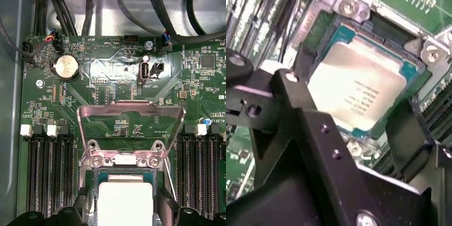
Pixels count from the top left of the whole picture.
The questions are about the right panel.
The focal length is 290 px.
### Distance, the surface at (x=349, y=159) to the surface at (x=369, y=94)? Reply in plain English.
The real-world distance between the surface at (x=349, y=159) and the surface at (x=369, y=94) is approximately 73mm.

### I want to know how far the surface at (x=356, y=180) is from the camera. Reply in plain English.
The distance between the lens and the surface at (x=356, y=180) is 74mm.

### How long would a straight line from the surface at (x=356, y=180) to the surface at (x=437, y=190) be? Reply in plain English.
As the crow flies, the surface at (x=356, y=180) to the surface at (x=437, y=190) is 35mm.

### Straight-line distance, the surface at (x=250, y=58) to the surface at (x=365, y=162)? Reply in plain English.
From the surface at (x=250, y=58) to the surface at (x=365, y=162) it is 94mm.

### Report the depth value at the surface at (x=280, y=221). Reply in plain English.
From the lens, the surface at (x=280, y=221) is about 62mm away.

### Nearer to camera: the surface at (x=365, y=162), or the surface at (x=349, y=159)? Reply in plain English.
Comparing how far the surface at (x=365, y=162) and the surface at (x=349, y=159) are from the camera, the nearer is the surface at (x=349, y=159).

### Find the depth of the surface at (x=437, y=190). Reply in plain English.
The scene depth at the surface at (x=437, y=190) is 94mm.

### Work out how far the surface at (x=250, y=58) is from the camera's viewpoint. Reply in plain English.
The camera is separated from the surface at (x=250, y=58) by 142mm.

